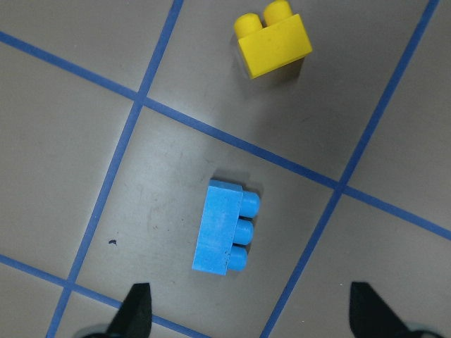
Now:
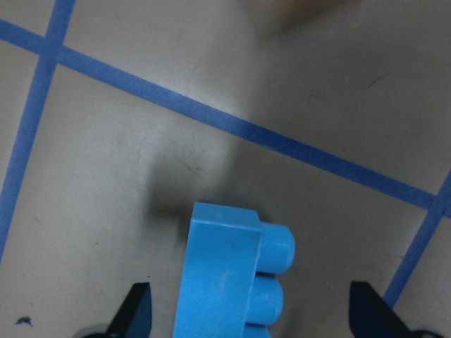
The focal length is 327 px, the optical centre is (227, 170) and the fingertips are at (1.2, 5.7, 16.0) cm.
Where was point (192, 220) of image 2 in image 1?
[208, 187]
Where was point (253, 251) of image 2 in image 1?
[238, 203]
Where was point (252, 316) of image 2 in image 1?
[237, 239]
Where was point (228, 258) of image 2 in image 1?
[225, 206]
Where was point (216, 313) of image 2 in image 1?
[218, 234]
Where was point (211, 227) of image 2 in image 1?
[217, 190]
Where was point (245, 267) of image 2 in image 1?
[233, 211]
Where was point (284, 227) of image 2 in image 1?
[255, 193]
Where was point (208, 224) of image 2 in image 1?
[216, 189]
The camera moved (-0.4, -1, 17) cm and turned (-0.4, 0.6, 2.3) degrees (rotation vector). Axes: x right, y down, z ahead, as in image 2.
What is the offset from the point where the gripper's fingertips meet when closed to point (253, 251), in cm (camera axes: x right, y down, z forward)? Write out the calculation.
In image 1: (238, 203)
Lens distortion: small
With the camera's turn undone = (238, 203) rotated by (0.4, -0.6, -2.3) degrees = (236, 200)
Disparity in y = 200 − 251 = -51 px
Pixels from centre = 200 − 170 = 30 px
Depth = (focal length × move down − pixels from centre × move ahead) / disparity = (327 × (-1) − 30 × 17) / (-51) = (-327 − 510) / (-51) = -837 / (-51) = 16.4 cm
Right of the camera = (x − centre x) × depth / focal length = (253 − 227) × 16.4 / 327 = 1.3 cm
Down from the camera = (y − centre y) × depth / focal length = (251 − 170) × 16.4 / 327 = 4.1 cm
Offset = (right, down, depth) − fingertips = (1.3, 4.1, 16.4) − (1.2, 5.7, 16.0) = (0.1, -1.6, 0.4) cm
Is that point where the fingertips would close? maybe
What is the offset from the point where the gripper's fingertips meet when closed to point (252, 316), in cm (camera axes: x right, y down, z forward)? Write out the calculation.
In image 1: (237, 239)
Lens distortion: small
With the camera's turn undone = (237, 239) rotated by (0.4, -0.6, -2.3) degrees = (236, 236)
Disparity in y = 236 − 316 = -80 px
Pixels from centre = 236 − 170 = 66 px
Depth = (focal length × move down − pixels from centre × move ahead) / disparity = (327 × (-1) − 66 × 17) / (-80) = (-327 − 1122) / (-80) = -1449 / (-80) = 18.1 cm
Right of the camera = (x − centre x) × depth / focal length = (252 − 227) × 18.1 / 327 = 1.4 cm
Down from the camera = (y − centre y) × depth / focal length = (316 − 170) × 18.1 / 327 = 8.1 cm
Offset = (right, down, depth) − fingertips = (1.4, 8.1, 18.1) − (1.2, 5.7, 16.0) = (0.2, 2.4, 2.1) cm
Is that point where the fingertips would close? no
